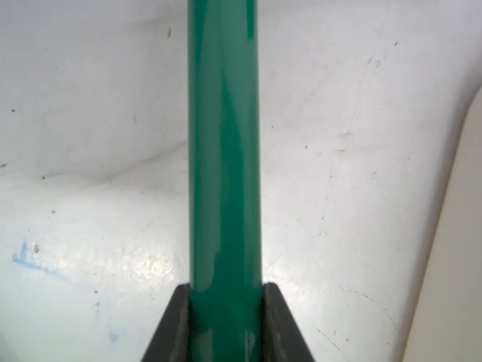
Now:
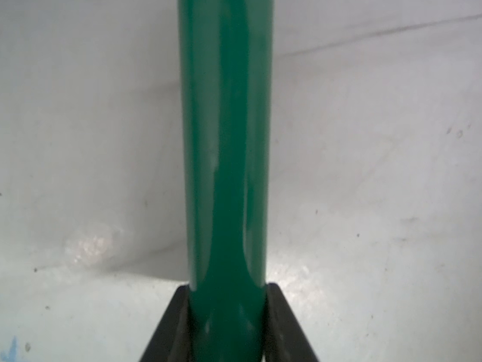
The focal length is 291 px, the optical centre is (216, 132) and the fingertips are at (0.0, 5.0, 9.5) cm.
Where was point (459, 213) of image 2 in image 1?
[384, 128]
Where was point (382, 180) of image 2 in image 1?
[322, 100]
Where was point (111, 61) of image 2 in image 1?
out of view
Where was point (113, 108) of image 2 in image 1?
[108, 38]
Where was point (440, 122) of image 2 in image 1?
[362, 54]
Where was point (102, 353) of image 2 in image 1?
[101, 253]
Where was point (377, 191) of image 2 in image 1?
[318, 110]
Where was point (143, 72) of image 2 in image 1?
[131, 8]
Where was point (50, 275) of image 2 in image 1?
[55, 182]
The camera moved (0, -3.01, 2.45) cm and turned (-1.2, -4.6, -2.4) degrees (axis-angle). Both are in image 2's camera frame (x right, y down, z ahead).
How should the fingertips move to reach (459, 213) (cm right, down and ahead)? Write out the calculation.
Same point in image 1: (384, 128)
Lens distortion: small, but non-square pixels can throw off triangulation
Depth by eye ≈ 11.2 cm
Right of the camera ≈ 9.4 cm
Down from the camera ≈ 2.9 cm
Offset = (right, down, depth) − fingertips = (9.4, 2.9, 11.2) − (0.0, 5.0, 9.5) = (9.4, -2.1, 1.7) cm
Between the fingers? no
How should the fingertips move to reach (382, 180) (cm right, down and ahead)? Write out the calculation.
Same point in image 1: (322, 100)
Lens distortion: small
Corrected for the turn = (322, 100) rotated by (1.2, 4.6, 2.4) degrees = (351, 98)
Shift in y = 98 − 180 = -82 px
Pixels from centre = 98 − 132 = -34 px
Depth = (focal length × move down − pixels from centre × move ahead) ÷ shift = (291 × (-3.01) − (-34) × 2.45) ÷ (-82) = (-875.91 − (-83.3)) ÷ (-82) = -792.61 ÷ (-82) = 9.7 cm
Right of the camera = (x − centre x) × depth ÷ focal length = (382 − 216) × 9.7 ÷ 291 = 5.5 cm
Down from the camera = (y − centre y) × depth ÷ focal length = (180 − 132) × 9.7 ÷ 291 = 1.6 cm
Offset = (right, down, depth) − fingertips = (5.5, 1.6, 9.7) − (0.0, 5.0, 9.5) = (5.5, -3.4, 0.2) cm
Between the fingers? no
